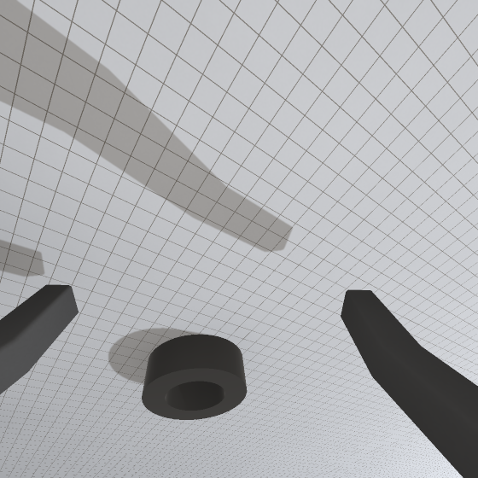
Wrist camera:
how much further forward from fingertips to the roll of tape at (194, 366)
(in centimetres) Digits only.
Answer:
1.0
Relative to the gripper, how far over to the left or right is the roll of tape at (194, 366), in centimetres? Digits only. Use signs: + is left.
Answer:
1.1
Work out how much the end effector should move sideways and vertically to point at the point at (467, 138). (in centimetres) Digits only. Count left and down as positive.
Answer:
(-9.4, -5.7)
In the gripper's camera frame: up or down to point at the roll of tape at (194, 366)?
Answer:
down
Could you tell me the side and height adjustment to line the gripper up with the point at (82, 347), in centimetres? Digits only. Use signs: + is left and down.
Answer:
(7.1, 4.6)
